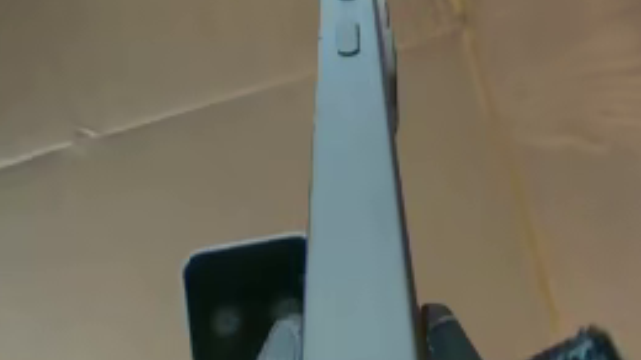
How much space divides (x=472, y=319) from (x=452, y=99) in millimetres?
231

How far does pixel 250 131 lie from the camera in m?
0.834

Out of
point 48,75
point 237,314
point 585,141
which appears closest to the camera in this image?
point 237,314

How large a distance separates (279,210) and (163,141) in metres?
0.139

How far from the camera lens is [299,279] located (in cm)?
23.9

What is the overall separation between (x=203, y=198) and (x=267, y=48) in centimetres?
16.9

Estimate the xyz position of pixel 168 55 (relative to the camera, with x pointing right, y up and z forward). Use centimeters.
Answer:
(-15.7, 13.0, 82.5)

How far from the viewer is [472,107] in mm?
846

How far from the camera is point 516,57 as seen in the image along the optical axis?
70.3 cm

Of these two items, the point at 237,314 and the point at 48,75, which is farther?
the point at 48,75

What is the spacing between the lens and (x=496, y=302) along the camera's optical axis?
85.8 centimetres

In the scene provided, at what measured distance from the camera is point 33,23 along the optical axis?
0.818 metres

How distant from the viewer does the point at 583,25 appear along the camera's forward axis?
0.534 meters

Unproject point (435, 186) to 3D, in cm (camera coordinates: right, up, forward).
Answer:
(12.2, -0.5, 85.0)

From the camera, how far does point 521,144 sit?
2.540 ft

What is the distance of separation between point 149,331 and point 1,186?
21.2cm

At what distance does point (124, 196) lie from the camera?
83.3 cm

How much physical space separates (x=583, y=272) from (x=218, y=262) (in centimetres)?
55.0

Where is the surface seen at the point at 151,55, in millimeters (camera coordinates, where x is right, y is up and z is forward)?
(-174, 130, 825)

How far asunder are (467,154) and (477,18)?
146 mm

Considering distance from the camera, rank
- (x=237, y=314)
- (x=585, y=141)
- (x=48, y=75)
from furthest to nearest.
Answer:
(x=48, y=75) → (x=585, y=141) → (x=237, y=314)

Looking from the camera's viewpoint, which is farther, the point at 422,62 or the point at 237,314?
the point at 422,62
